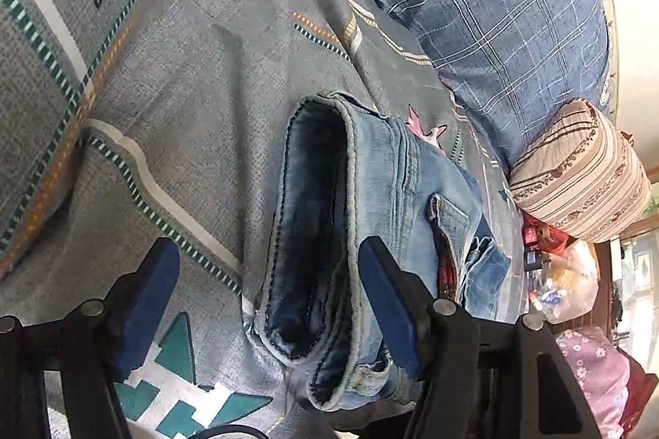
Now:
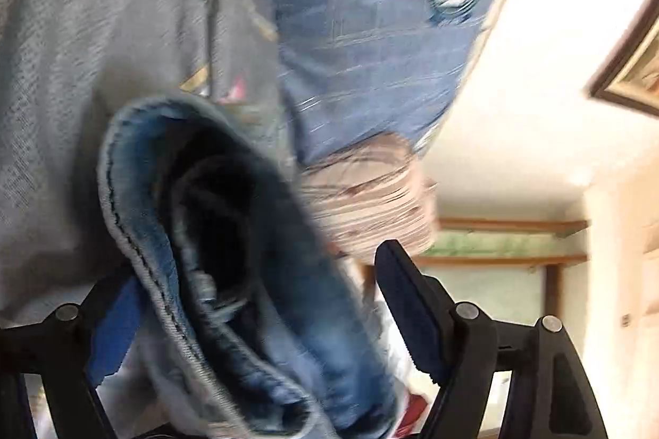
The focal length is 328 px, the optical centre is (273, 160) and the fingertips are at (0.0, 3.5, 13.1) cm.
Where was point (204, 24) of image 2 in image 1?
[360, 79]
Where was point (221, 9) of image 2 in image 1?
[363, 65]
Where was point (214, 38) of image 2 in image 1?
[370, 88]
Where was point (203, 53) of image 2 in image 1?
[369, 101]
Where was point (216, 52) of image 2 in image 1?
[376, 99]
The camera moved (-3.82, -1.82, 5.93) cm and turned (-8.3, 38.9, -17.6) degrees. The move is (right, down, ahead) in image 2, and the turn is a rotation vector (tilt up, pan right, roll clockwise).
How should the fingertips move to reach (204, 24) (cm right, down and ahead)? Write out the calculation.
Same point in image 1: (360, 79)
Lens distortion: too large to triangulate
Depth ≈ 18.6 cm
Right of the camera ≈ -4.2 cm
Down from the camera ≈ -8.4 cm
Offset = (right, down, depth) - fingertips = (-4.2, -8.4, 18.6) - (0.0, 3.5, 13.1) = (-4.2, -11.9, 5.5) cm
Between the fingers? no
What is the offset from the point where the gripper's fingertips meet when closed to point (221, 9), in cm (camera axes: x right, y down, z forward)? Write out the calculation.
Same point in image 1: (363, 65)
Lens distortion: too large to triangulate
Depth ≈ 19.3 cm
Right of the camera ≈ -3.3 cm
Down from the camera ≈ -9.7 cm
Offset = (right, down, depth) - fingertips = (-3.3, -9.7, 19.3) - (0.0, 3.5, 13.1) = (-3.3, -13.2, 6.2) cm
Between the fingers? no
